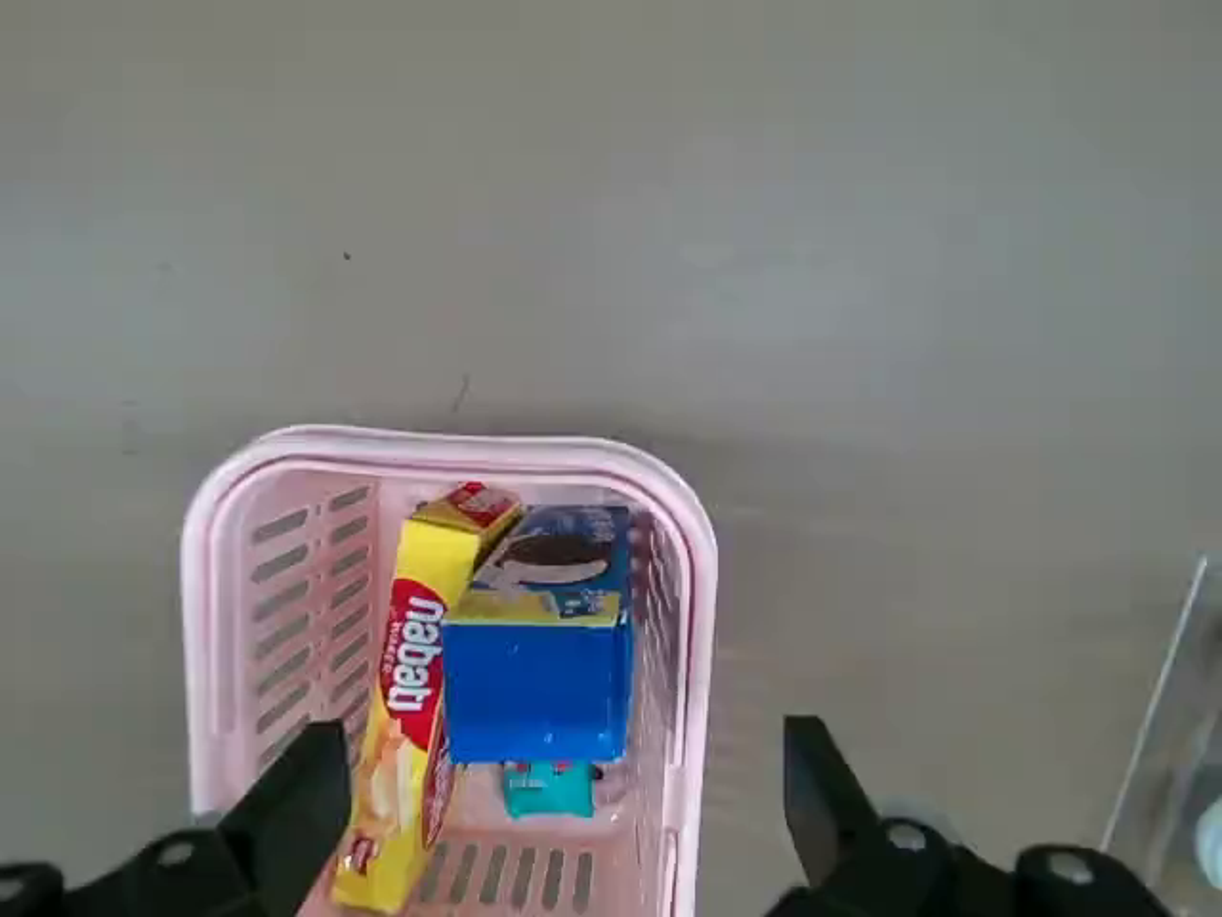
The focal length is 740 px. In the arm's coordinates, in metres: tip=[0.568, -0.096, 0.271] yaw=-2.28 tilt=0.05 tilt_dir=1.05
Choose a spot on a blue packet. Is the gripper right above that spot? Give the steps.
Blue packet: pixel (537, 684)
Going straight down, the gripper lands at: (619, 509)
Gap right in the image ≈ -0.022 m
Gap up in the image ≈ -0.032 m
Image right, in the arm's axes = (cos(yaw), sin(yaw)) = (cos(-2.28), sin(-2.28)) = (-0.651, -0.759)
Image up, in the arm's axes = (-sin(yaw), cos(yaw)) = (0.759, -0.651)
Move = gap right × image right + gap up × image up = -0.022 × (-0.651, -0.759) + (-0.032) × (0.759, -0.651) = (-0.010, 0.038) m
Target = tip + move = (0.568, -0.096) + (-0.010, 0.038) = (0.558, -0.058) m
Distance to move = √((-0.010)² + 0.038²) = 0.039 m
Lined up (within 0.02 m)? 0.039 ≥ 0.02, so no
